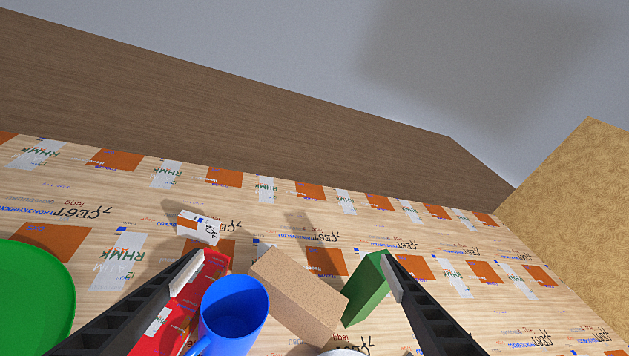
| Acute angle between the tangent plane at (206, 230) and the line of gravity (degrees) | 0° |
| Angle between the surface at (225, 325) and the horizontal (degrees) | 0° |
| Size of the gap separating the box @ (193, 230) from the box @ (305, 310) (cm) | 8.8 centimetres |
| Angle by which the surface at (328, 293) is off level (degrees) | 0° |
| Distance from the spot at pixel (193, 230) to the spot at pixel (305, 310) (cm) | 21.8 centimetres |
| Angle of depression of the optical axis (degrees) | 32° |
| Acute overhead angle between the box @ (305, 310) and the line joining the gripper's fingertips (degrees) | 28° |
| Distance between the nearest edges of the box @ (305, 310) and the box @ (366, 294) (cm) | 1.2 centimetres |
